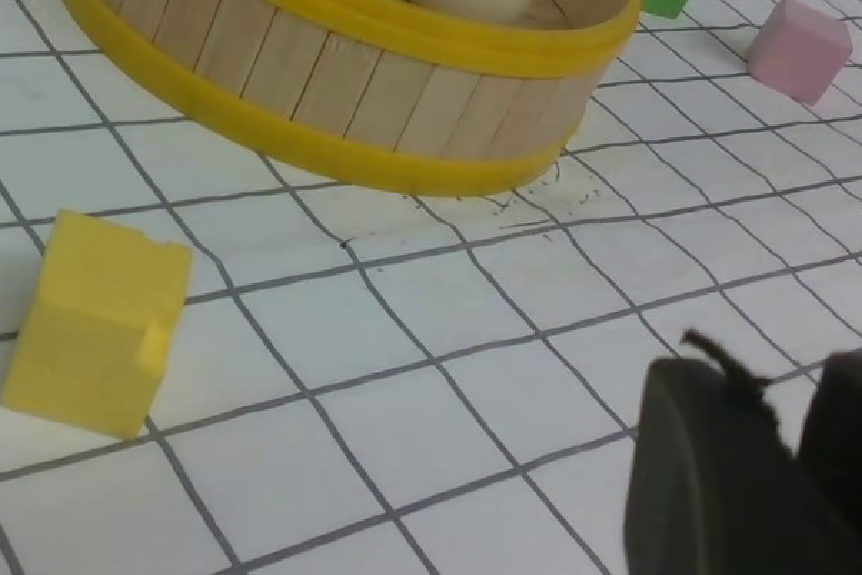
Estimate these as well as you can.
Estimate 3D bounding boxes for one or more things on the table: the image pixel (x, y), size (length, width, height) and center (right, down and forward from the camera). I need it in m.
yellow cube: [93, 343], [0.034, 0.032, 0.032], [-0.080, 0.010, 0.305] m

